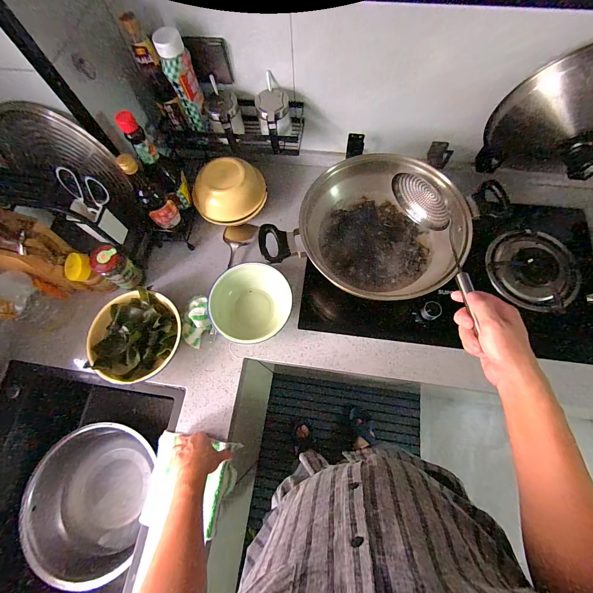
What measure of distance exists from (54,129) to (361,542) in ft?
2.792

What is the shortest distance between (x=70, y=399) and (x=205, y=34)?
0.961 m

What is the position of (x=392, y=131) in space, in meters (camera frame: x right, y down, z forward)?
(0.249, -0.428, 0.759)

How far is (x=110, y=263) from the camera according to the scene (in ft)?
2.176

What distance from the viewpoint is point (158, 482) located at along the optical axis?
624 millimetres

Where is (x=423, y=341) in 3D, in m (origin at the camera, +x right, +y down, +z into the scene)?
(0.301, 0.107, 0.700)

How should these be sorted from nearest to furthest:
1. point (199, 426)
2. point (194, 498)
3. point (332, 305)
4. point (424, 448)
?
point (194, 498), point (199, 426), point (332, 305), point (424, 448)

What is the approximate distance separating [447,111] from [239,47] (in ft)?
1.616

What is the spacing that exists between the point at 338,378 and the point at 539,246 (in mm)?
915

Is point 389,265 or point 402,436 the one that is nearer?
point 389,265

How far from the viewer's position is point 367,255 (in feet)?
2.253

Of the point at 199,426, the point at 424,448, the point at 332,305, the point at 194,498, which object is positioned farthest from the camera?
the point at 424,448

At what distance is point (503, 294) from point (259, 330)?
22.84 inches

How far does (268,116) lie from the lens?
64.6 centimetres

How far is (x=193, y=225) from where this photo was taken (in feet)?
2.600

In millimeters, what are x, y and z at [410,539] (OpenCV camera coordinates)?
(105, 224, 272)

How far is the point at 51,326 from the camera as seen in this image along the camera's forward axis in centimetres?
73.0

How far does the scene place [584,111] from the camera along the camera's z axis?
578 millimetres

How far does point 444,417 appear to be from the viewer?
1.281 metres

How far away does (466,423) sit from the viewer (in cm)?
125.6

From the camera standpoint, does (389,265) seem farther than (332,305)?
No

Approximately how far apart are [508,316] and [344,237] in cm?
39.7

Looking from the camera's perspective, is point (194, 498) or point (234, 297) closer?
point (194, 498)
